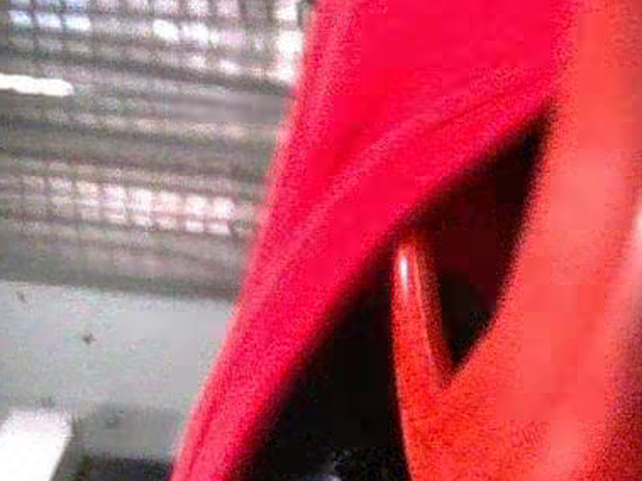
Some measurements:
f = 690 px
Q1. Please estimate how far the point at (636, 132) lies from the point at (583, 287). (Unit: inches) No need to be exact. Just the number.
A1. 2

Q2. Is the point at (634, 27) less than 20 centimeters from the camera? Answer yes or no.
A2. Yes

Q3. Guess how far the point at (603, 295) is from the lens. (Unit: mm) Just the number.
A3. 60

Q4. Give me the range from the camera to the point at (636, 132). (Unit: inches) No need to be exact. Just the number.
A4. 4

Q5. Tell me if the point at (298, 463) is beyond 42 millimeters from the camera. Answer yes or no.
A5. Yes

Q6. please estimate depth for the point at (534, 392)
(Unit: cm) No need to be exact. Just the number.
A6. 6

